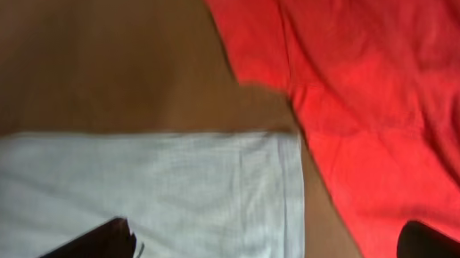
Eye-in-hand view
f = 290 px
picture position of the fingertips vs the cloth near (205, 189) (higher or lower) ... lower
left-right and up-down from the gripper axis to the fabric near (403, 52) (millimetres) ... right 141, up 19
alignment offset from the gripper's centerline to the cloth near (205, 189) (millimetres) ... left 67, down 125
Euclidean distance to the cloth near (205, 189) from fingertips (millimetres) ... 238
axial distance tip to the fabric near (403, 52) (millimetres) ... 233
